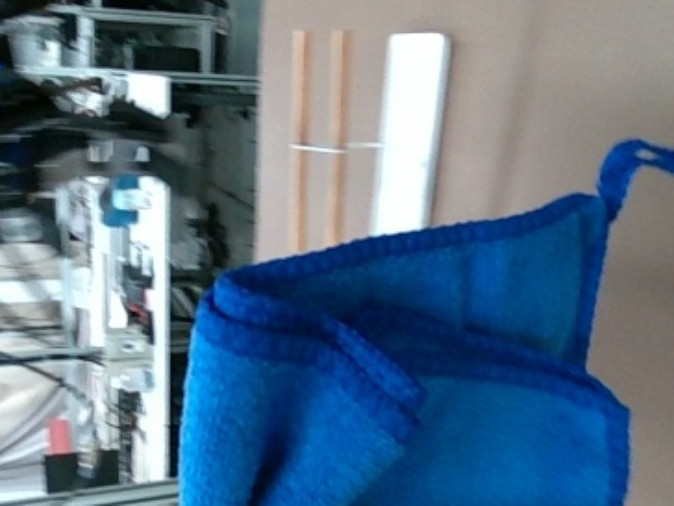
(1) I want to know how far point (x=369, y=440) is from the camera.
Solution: 13.3 centimetres
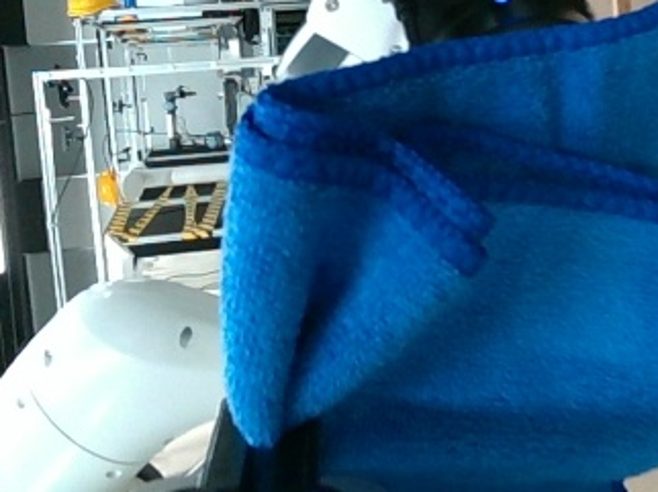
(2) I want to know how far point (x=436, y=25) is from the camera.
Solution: 24.9 centimetres
